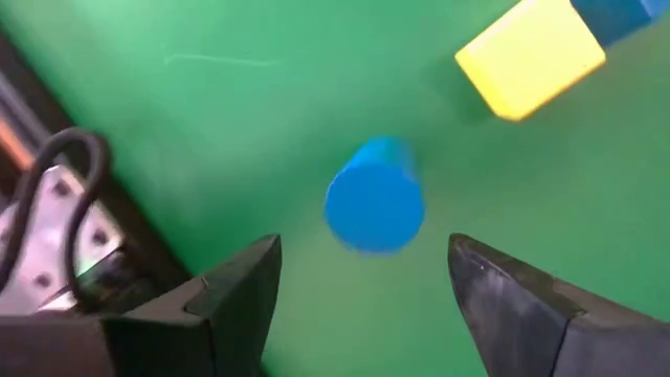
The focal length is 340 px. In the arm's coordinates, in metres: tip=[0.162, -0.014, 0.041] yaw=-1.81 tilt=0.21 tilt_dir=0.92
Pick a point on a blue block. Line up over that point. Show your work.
Blue block: at (615, 17)
Spot straight below the gripper: (368, 250)
Offset right in the image ≈ 0.079 m
Offset up in the image ≈ 0.075 m
Image right, in the arm's axes = (cos(yaw), sin(yaw)) = (cos(-1.81), sin(-1.81)) = (-0.237, -0.972)
Image up, in the arm's axes = (-sin(yaw), cos(yaw)) = (0.972, -0.237)
Move = offset right × image right + offset up × image up = 0.079 × (-0.237, -0.972) + 0.075 × (0.972, -0.237) = (0.054, -0.095) m
Target = tip + move = (0.162, -0.014) + (0.054, -0.095) = (0.216, -0.109) m
Distance to move = √(0.054² + (-0.095)²) = 0.109 m
Lined up before moving (within 0.02 m)? 0.109 ≥ 0.02, so no
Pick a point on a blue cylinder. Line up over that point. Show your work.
Blue cylinder: at (375, 207)
Spot straight below the gripper: (368, 250)
Offset right in the image ≈ 0.003 m
Offset up in the image ≈ 0.018 m
Image right, in the arm's axes = (cos(yaw), sin(yaw)) = (cos(-1.81), sin(-1.81)) = (-0.237, -0.972)
Image up, in the arm's axes = (-sin(yaw), cos(yaw)) = (0.972, -0.237)
Move = offset right × image right + offset up × image up = 0.003 × (-0.237, -0.972) + 0.018 × (0.972, -0.237) = (0.017, -0.007) m
Target = tip + move = (0.162, -0.014) + (0.017, -0.007) = (0.179, -0.021) m
Distance to move = √(0.017² + (-0.007)²) = 0.018 m
Lined up before moving (within 0.02 m)? 0.018 < 0.02, so yes
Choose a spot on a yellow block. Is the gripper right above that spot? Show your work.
Yellow block: at (536, 51)
Spot straight below the gripper: (368, 250)
Offset right in the image ≈ 0.049 m
Offset up in the image ≈ 0.061 m
Image right, in the arm's axes = (cos(yaw), sin(yaw)) = (cos(-1.81), sin(-1.81)) = (-0.237, -0.972)
Image up, in the arm's axes = (-sin(yaw), cos(yaw)) = (0.972, -0.237)
Move = offset right × image right + offset up × image up = 0.049 × (-0.237, -0.972) + 0.061 × (0.972, -0.237) = (0.048, -0.062) m
Target = tip + move = (0.162, -0.014) + (0.048, -0.062) = (0.210, -0.076) m
Distance to move = √(0.048² + (-0.062)²) = 0.078 m
Lined up (within 0.02 m)? 0.078 ≥ 0.02, so no
